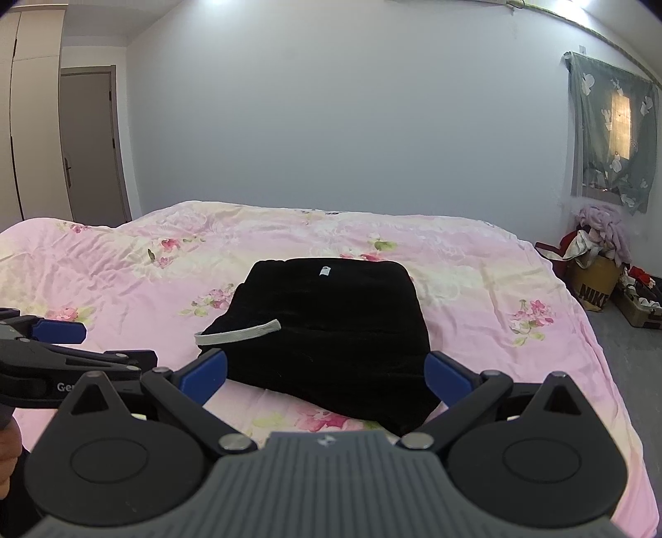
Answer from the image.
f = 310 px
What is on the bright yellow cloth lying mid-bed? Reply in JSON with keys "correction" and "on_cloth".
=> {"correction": "the cloth is black, not yellow", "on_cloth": ["pale strip", "small white tag"]}
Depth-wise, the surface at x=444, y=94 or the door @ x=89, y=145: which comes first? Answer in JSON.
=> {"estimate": "surface at x=444, y=94"}
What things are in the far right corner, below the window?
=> Piled clothes, a brown bag, a box
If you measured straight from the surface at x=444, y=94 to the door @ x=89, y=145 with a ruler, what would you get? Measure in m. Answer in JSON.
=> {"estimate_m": 3.1}
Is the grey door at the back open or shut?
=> Shut
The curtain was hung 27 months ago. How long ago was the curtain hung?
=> 27 months ago
